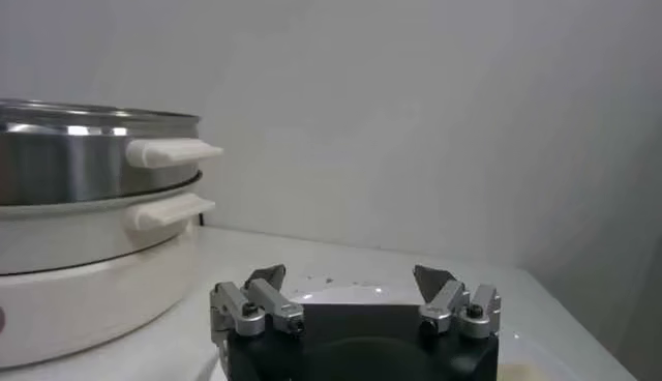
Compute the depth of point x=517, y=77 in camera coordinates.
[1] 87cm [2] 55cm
2
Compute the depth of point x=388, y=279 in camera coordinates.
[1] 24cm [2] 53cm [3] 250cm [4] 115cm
2
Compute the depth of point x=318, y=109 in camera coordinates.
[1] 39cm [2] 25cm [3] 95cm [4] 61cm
4
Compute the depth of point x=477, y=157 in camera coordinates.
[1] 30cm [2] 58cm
2
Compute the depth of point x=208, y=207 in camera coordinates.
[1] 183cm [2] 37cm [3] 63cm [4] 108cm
2
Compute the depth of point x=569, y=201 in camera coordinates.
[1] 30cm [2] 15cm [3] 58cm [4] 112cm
3
